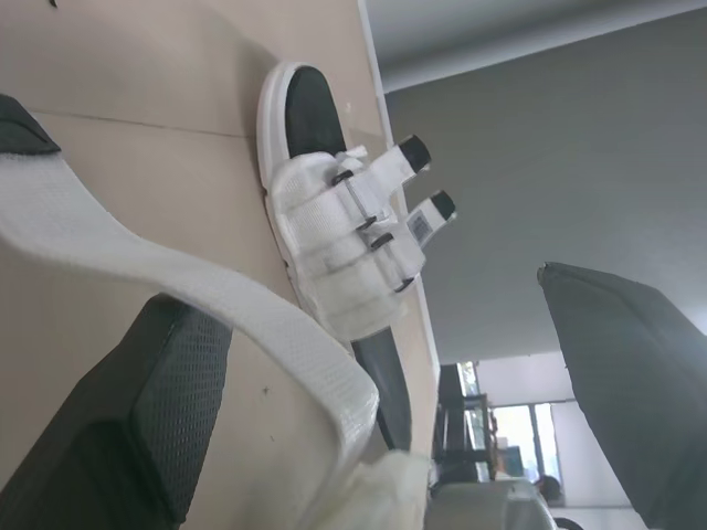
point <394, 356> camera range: 359 mm
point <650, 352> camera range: 67 mm
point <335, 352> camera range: 80 mm
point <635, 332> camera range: 69 mm
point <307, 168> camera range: 231 mm
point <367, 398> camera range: 78 mm
